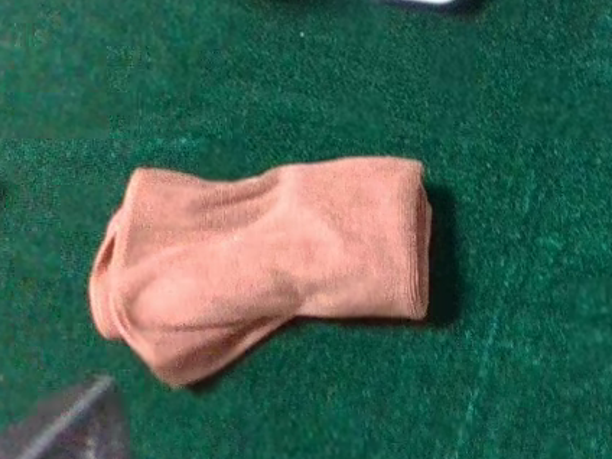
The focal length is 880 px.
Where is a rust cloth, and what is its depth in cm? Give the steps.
Position in the image: (264, 259)
Edge pixels: (90, 282), (429, 263)
Size in the image = √((429 − 90)² + (282 − 263)²) = 340 px
Real size ≈ 17.9 cm
Depth = focal length × real size ÷ size in the image = 880 × 17.9 ÷ 340 = 46.3 cm
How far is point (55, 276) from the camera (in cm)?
48.7
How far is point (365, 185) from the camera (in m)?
0.447
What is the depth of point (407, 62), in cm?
49.2
